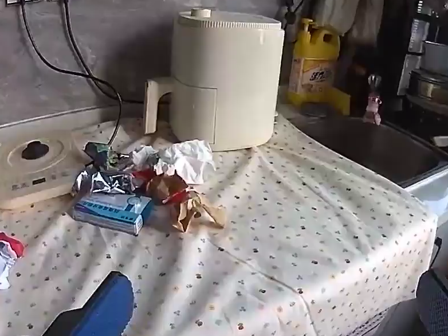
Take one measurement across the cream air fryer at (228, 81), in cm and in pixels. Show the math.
Real span ≈ 20.8 cm
Edges: (171, 74), (277, 87)
Apparent span = √((277 − 171)² + (87 − 74)²) = 107 px
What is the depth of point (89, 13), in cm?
60.3
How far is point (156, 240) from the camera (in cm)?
45.6
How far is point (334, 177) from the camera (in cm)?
64.5
